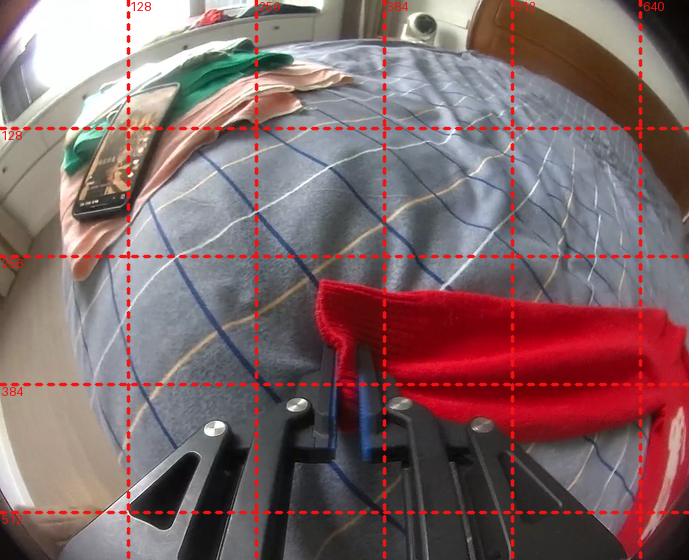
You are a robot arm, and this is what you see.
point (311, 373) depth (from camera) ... 3.5 inches
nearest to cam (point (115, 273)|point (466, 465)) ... point (466, 465)
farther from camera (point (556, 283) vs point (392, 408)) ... point (556, 283)
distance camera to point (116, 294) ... 4.3 inches
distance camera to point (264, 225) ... 5.1 inches
